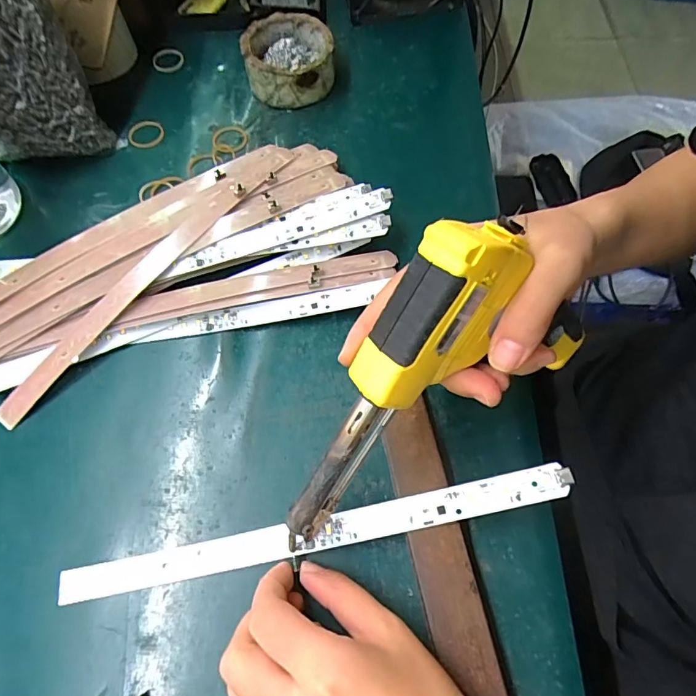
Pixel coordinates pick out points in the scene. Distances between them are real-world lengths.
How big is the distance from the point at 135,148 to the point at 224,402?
0.274m

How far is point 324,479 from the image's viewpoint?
0.226m

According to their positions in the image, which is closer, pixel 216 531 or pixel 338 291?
pixel 216 531

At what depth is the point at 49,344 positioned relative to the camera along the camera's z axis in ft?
1.066

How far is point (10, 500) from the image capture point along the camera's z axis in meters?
0.287

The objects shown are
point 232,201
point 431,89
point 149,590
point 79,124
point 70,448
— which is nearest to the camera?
point 149,590

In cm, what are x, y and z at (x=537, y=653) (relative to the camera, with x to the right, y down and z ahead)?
(9.8, 15.8, 24.3)

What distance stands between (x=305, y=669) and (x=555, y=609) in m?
0.141

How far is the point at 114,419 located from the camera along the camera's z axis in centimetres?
30.8

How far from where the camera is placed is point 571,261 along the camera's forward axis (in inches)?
7.98

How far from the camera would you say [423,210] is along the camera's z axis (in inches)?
14.50

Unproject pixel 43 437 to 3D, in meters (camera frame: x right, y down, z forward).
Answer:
(-0.198, 0.058, 0.305)

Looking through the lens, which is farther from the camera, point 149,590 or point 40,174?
point 40,174

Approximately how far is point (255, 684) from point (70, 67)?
1.521ft

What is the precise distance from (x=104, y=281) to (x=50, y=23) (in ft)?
0.738

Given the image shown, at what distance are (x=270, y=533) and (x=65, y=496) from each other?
5.14 inches

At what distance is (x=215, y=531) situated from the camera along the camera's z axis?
0.276m

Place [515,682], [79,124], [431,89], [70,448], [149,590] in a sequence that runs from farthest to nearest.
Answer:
1. [431,89]
2. [79,124]
3. [70,448]
4. [149,590]
5. [515,682]

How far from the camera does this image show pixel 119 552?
27.2 cm

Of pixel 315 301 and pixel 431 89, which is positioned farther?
pixel 431 89

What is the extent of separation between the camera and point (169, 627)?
256mm

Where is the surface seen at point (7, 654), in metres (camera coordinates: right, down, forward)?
(-0.183, 0.164, 0.252)

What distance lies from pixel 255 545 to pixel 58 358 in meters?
0.183
